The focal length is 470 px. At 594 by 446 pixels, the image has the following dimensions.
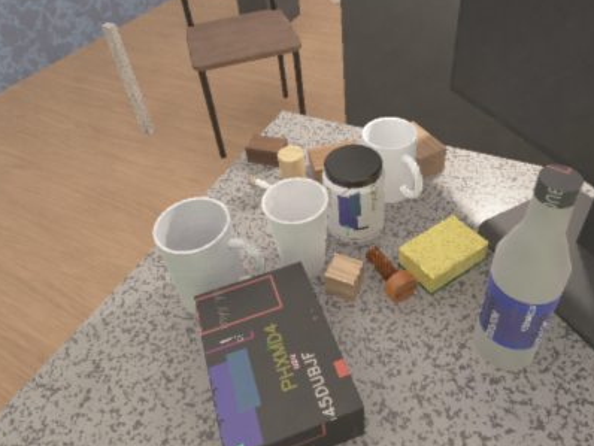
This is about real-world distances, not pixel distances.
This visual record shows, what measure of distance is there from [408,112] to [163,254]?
0.76m

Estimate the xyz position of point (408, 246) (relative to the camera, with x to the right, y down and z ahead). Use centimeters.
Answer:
(13.2, 2.8, 56.5)

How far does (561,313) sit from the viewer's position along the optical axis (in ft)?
1.69

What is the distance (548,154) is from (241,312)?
0.39 meters

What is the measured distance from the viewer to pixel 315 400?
1.407ft

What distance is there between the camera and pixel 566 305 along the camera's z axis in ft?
1.71

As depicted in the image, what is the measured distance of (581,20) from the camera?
1.427ft

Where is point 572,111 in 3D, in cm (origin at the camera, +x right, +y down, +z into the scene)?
(29.2, -11.9, 48.8)

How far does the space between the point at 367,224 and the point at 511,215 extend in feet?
0.63

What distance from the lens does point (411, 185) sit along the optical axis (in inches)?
26.10

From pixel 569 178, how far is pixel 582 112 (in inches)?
7.34

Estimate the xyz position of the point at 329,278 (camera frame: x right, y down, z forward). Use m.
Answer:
(0.037, 0.062, 0.549)

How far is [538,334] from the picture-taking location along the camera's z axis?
444 millimetres

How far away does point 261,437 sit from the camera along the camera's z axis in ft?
1.35

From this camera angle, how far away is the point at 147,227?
1832 mm

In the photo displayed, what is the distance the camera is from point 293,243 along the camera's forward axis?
0.53 m
